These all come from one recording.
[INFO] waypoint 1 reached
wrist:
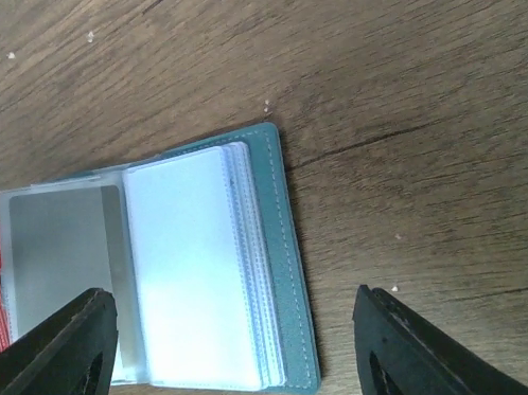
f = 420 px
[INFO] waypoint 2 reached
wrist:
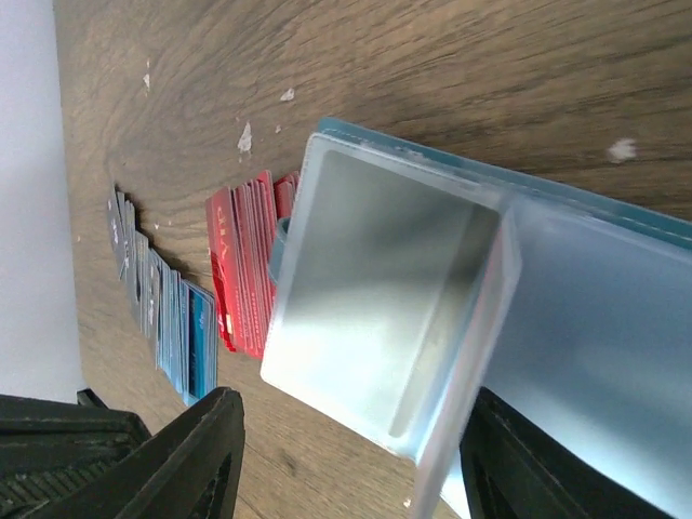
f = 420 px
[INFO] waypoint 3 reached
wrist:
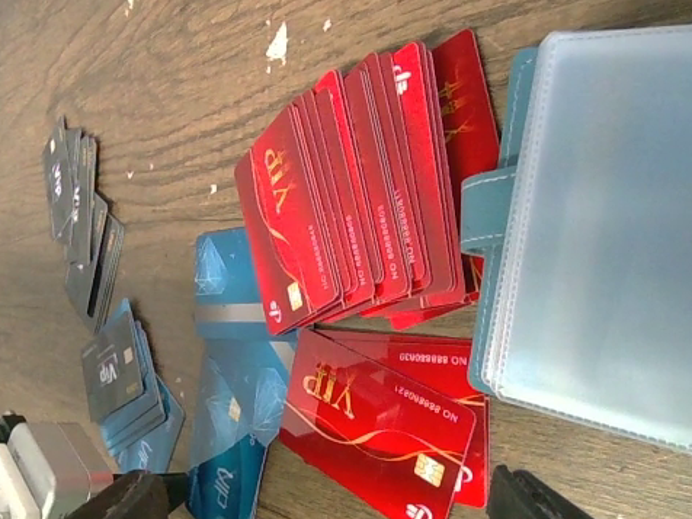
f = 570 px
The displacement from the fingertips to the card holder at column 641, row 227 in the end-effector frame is 74 mm to the right, 31 mm up and 57 mm forward.
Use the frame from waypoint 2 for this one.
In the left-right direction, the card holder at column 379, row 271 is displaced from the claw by 8 mm to the right.
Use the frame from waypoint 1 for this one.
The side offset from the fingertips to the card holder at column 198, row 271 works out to 14 mm to the left.
